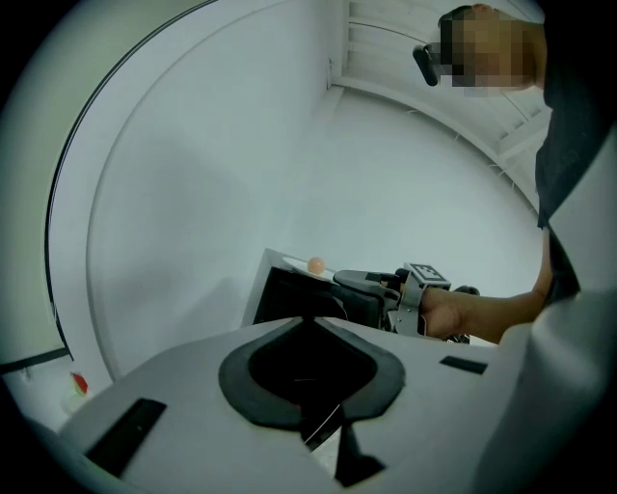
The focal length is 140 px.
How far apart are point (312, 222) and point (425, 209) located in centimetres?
90.8

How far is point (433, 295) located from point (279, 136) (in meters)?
0.968

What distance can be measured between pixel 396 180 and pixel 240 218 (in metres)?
1.133

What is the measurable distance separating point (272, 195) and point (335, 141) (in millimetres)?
704

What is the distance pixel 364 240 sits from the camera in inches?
39.06

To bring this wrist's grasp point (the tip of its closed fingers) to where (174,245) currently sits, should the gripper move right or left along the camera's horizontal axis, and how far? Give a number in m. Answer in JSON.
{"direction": "left", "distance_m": 0.456}

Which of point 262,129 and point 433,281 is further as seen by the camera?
point 262,129

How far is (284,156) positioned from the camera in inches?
34.66

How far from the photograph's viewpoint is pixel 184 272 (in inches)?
17.31

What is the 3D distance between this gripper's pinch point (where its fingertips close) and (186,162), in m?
0.529

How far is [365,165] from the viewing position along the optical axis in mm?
1007

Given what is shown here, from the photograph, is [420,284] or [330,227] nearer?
[420,284]

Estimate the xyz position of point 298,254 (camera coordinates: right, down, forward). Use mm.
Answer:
(-78, 58, 1020)

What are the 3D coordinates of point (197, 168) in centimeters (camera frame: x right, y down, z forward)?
(-36.2, -25.1, 36.9)

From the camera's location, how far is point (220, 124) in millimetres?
367

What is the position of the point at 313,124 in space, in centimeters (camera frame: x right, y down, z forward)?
(3.7, -102.5, 102.3)

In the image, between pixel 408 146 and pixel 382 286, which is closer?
pixel 382 286

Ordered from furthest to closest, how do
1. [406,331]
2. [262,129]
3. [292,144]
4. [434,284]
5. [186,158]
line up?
[292,144]
[262,129]
[186,158]
[434,284]
[406,331]

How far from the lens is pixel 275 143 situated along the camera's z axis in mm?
718

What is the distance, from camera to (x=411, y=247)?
37.96 inches

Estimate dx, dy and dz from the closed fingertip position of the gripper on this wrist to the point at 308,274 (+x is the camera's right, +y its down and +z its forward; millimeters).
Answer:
(-11, 3, 173)

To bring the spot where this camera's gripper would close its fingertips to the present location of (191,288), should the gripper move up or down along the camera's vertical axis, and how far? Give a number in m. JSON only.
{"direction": "down", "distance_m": 0.120}

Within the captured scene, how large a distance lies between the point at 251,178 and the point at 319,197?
0.517 metres

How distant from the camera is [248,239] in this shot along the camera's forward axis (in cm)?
81.0

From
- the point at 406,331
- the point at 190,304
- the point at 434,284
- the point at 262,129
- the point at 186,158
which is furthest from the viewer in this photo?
the point at 262,129

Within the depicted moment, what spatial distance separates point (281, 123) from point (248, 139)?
1.031 feet

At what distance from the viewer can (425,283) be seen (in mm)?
172
